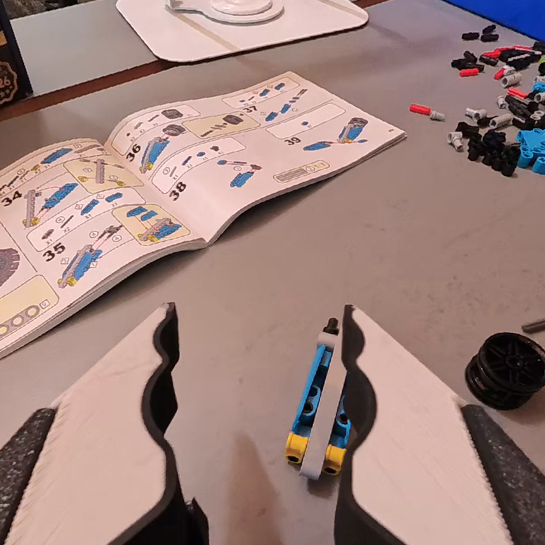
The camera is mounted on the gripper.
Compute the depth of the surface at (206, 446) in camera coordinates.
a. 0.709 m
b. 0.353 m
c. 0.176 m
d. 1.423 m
c. 0.176 m

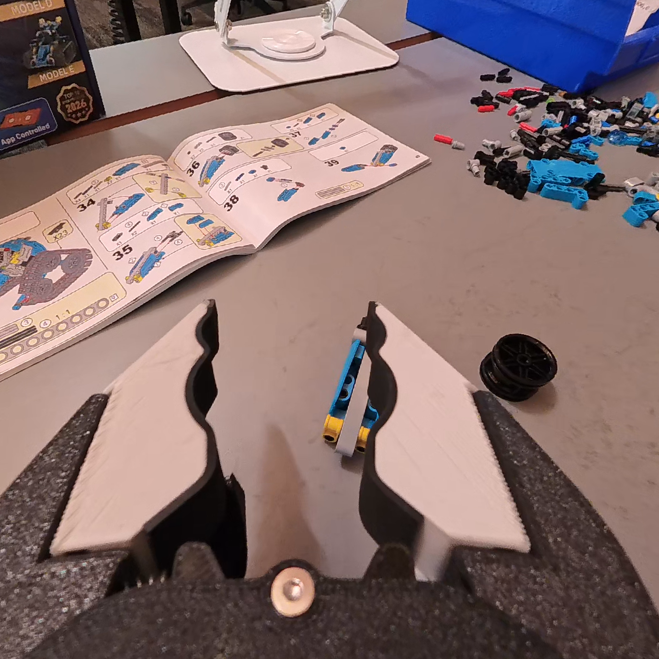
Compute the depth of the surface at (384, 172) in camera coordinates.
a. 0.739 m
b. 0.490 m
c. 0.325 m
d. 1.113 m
c. 0.325 m

